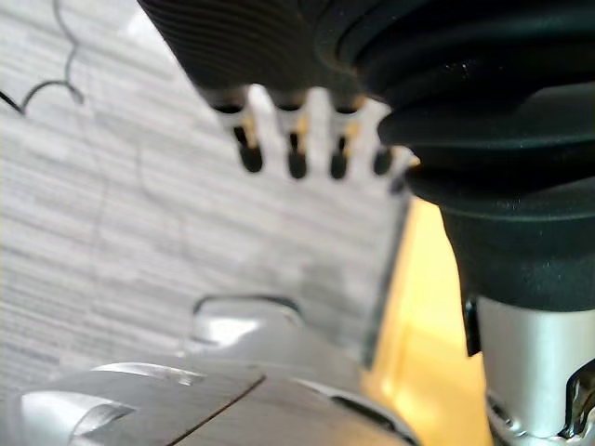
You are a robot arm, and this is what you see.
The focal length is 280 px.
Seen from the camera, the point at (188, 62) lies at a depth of 88 mm.
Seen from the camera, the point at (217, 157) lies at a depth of 589 mm.
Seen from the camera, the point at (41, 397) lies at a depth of 130 mm.
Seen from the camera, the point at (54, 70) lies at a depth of 530 mm.
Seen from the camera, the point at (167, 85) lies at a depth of 600 mm.
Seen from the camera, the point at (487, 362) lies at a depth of 78 mm.
